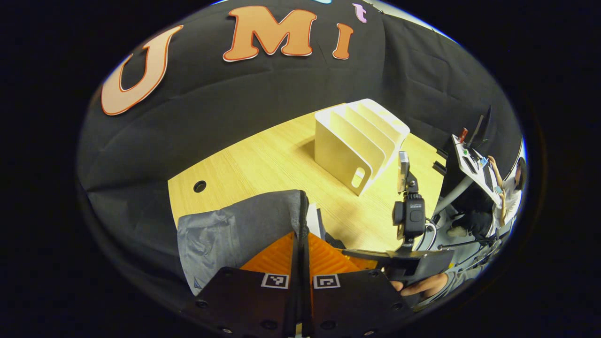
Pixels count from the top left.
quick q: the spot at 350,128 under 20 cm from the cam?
no
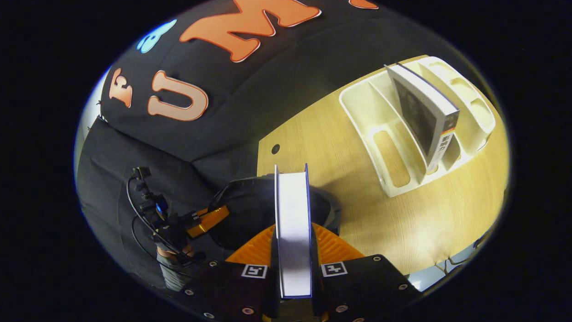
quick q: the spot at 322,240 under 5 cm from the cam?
no
